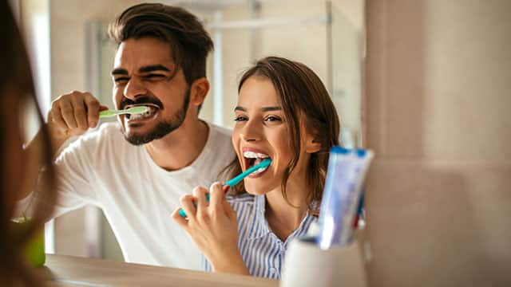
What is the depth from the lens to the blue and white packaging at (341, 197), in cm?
51.9
